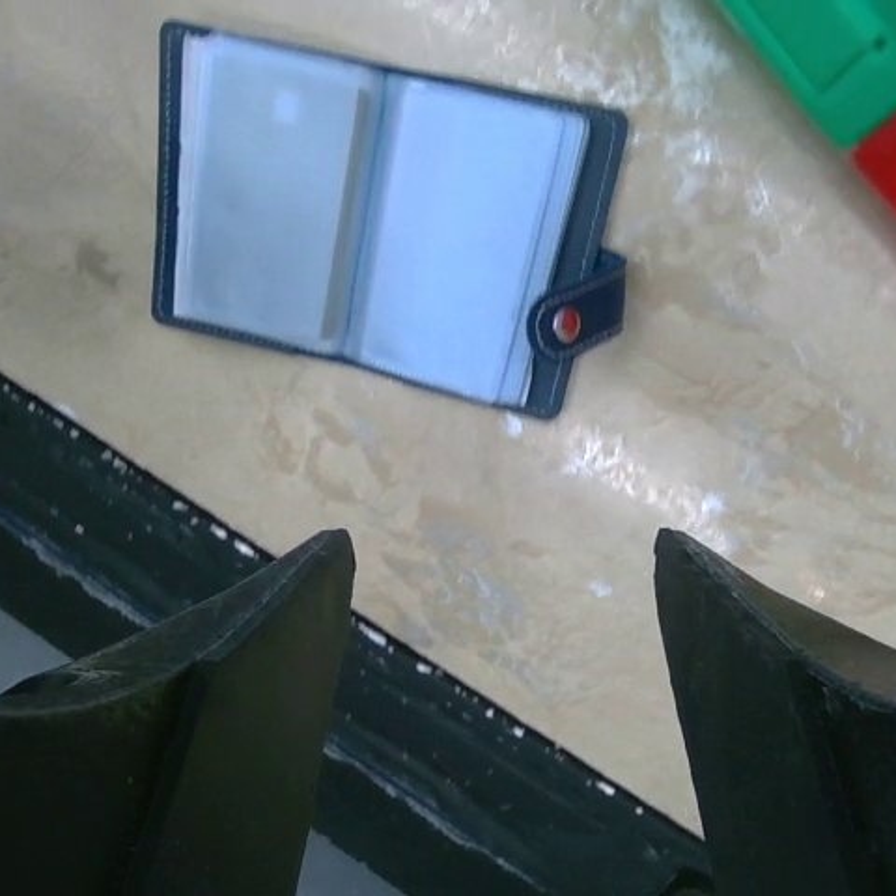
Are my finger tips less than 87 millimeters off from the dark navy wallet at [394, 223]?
No

